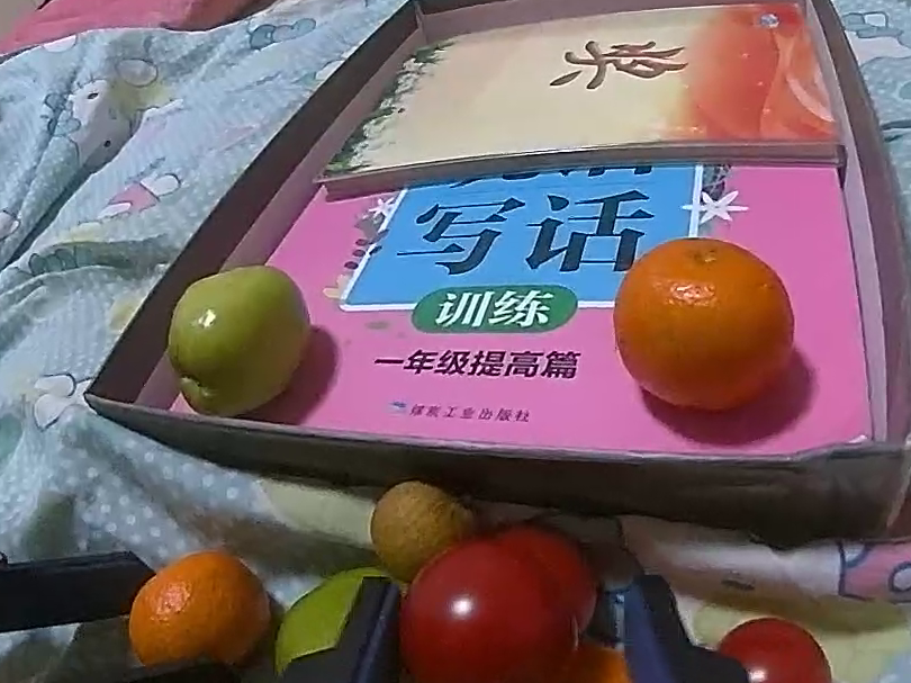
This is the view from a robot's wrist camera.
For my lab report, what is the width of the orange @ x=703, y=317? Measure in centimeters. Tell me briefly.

Just about 4.0 cm.

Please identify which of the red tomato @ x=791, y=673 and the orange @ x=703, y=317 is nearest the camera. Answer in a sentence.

The red tomato sits closer.

